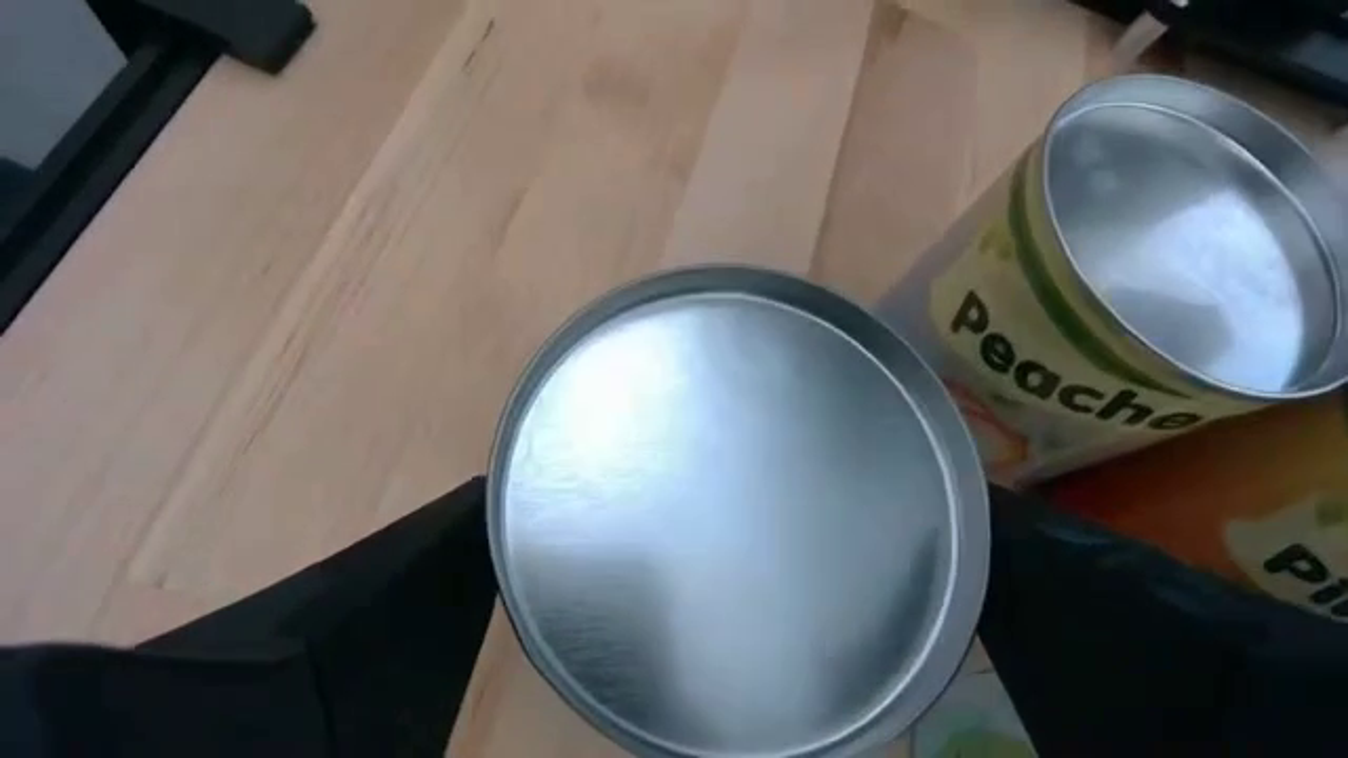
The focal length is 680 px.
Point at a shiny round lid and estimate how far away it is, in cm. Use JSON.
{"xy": [738, 495], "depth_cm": 9.3}
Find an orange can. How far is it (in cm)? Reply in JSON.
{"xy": [1228, 495], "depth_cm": 14.1}
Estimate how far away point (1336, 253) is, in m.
0.126
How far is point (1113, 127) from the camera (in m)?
0.130
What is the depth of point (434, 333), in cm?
19.1
